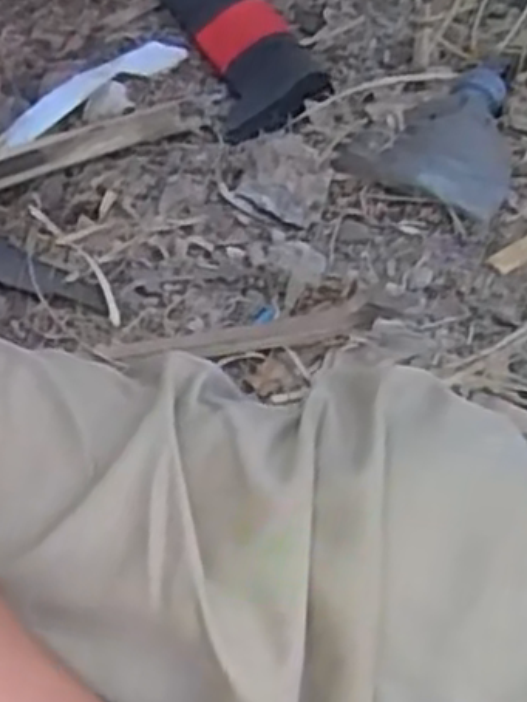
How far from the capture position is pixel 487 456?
34.5cm

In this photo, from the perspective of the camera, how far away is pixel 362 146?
661 millimetres

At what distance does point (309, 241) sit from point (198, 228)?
0.226 ft

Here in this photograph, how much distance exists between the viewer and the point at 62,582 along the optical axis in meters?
0.316

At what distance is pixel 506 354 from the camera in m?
0.548

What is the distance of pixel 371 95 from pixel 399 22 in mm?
103

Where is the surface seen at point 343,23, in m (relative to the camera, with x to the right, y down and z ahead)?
(0.059, -0.240, 0.771)

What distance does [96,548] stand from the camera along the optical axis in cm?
31.8

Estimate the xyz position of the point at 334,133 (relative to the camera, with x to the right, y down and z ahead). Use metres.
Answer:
(0.046, -0.140, 0.676)

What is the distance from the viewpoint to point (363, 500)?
319 mm

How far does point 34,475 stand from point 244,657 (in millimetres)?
89

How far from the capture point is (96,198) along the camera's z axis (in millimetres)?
674

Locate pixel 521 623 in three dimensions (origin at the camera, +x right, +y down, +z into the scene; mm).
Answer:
(81, 85, 321)

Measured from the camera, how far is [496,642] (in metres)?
0.320

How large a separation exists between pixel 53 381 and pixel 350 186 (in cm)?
33.1

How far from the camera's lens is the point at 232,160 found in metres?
0.674

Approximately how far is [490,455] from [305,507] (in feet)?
0.233
